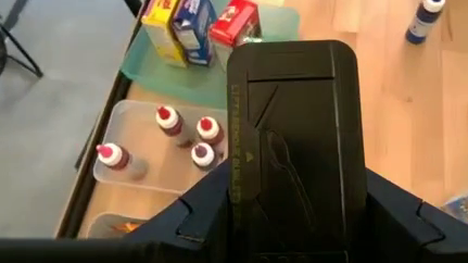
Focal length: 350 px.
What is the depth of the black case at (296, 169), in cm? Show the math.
True size ≈ 3.0 cm
Opposite edges: (231, 170), (363, 169)
Apparent size = √((363 − 231)² + (170 − 169)²) = 132 px
Distance = focal length × true size / apparent size = 350 × 3.0 / 132 = 8.0 cm
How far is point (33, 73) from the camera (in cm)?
167.7
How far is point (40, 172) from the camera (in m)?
1.463
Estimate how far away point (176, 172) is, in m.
0.550
